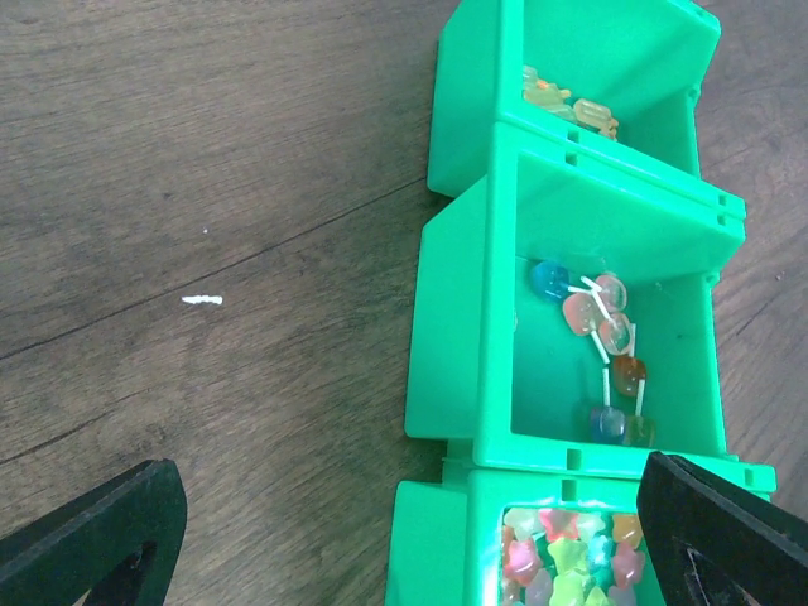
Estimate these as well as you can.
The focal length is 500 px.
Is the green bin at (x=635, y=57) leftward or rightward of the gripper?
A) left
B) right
B
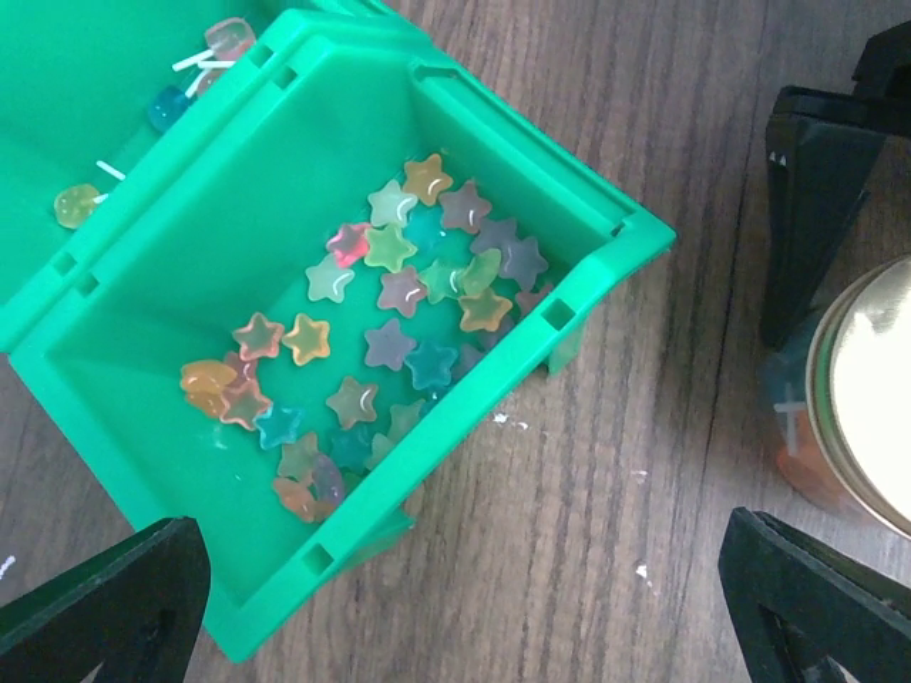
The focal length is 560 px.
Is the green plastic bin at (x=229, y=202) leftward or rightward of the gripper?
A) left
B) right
A
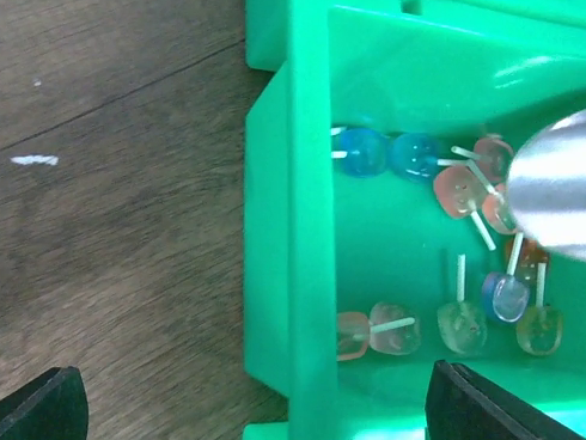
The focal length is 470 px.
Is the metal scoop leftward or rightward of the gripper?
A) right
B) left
A
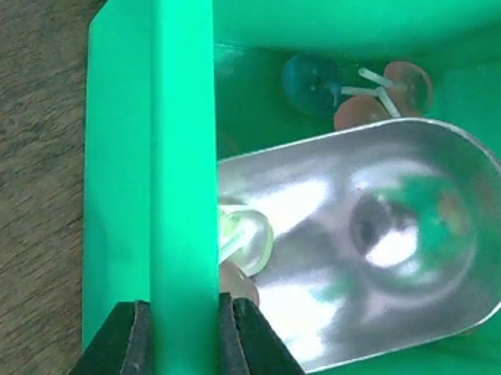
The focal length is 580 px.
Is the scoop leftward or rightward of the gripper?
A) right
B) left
A
